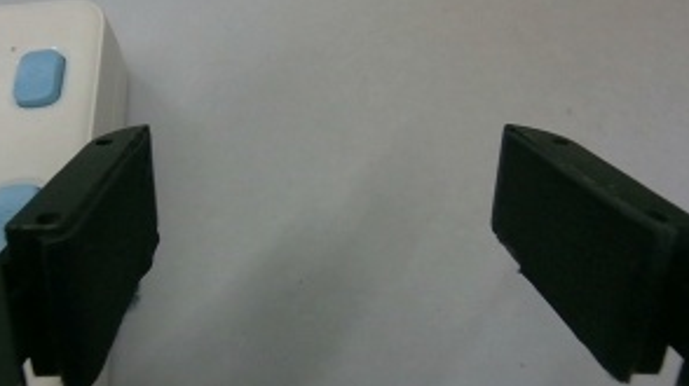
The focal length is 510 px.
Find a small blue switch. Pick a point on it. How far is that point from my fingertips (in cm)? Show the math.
Where the fingertips would meet: pixel (329, 155), depth ≈ 11.4 cm
Small blue switch: pixel (43, 64), depth ≈ 14.0 cm
Forward = object depth − fingertip depth = 14.0 − 11.4 = 2.6 cm
Right of the fingertips ≈ -7.7 cm
Down from the fingertips ≈ -2.3 cm
Straight-line distance = √(forward² + right² + down²) = √(2.6² + (-7.7)² + (-2.3)²) = 8.4 cm
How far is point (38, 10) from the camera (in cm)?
15.5
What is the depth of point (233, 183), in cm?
15.5
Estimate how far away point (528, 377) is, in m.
0.125
